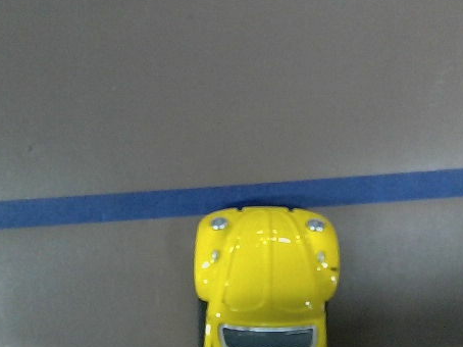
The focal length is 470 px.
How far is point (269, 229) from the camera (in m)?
0.15
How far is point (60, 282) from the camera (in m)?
0.18
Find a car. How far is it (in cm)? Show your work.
Location: (266, 264)
Endpoints: (202, 340), (325, 340)
Span in pixels = 325 − 202 = 123 px
Physical span ≈ 3.9 cm
Distance from the camera = focal length × physical span / span in pixels = 470 × 3.9 / 123 = 14.9 cm
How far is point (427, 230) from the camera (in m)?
0.17
